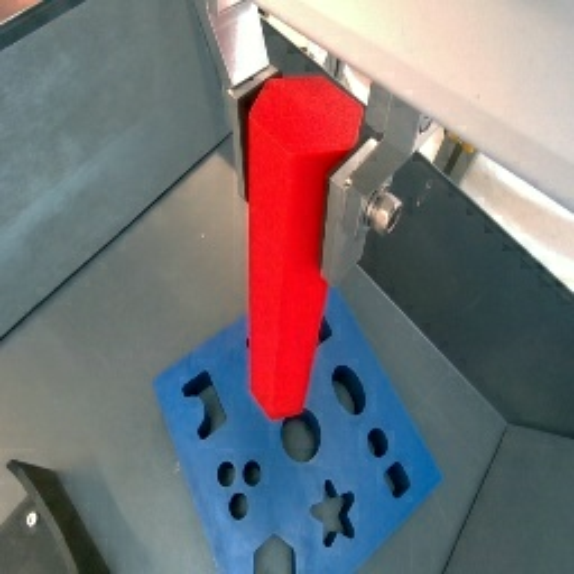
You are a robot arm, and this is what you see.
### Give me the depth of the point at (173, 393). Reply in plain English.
The distance from the camera to the point at (173, 393) is 38.0 centimetres.

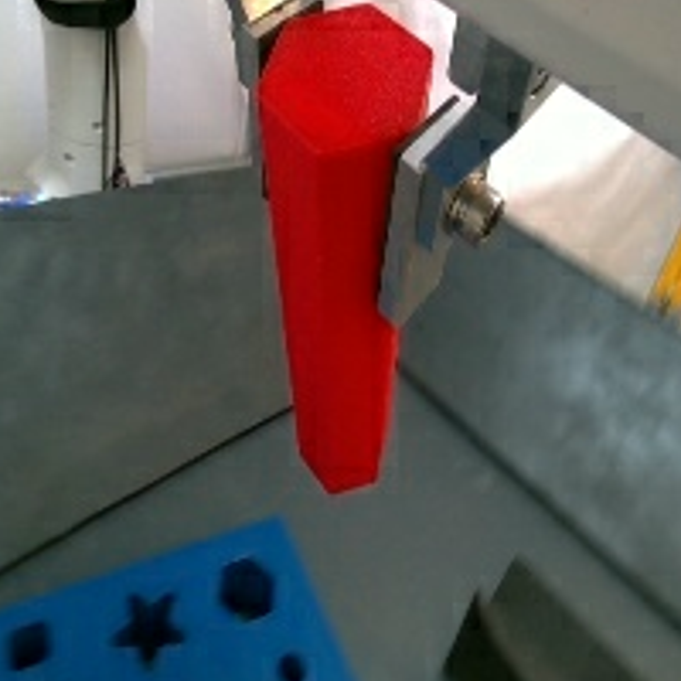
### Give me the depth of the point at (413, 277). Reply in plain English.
The distance from the camera to the point at (413, 277) is 13.3 centimetres.

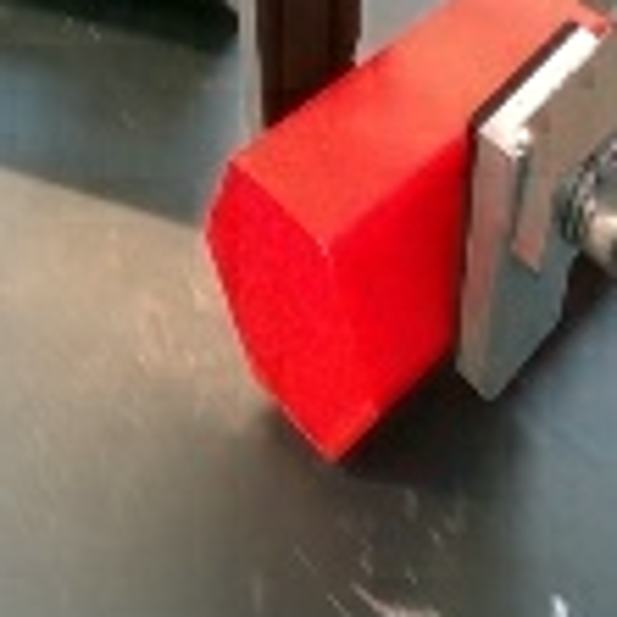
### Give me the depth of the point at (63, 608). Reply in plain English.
The distance from the camera to the point at (63, 608) is 13.8 centimetres.

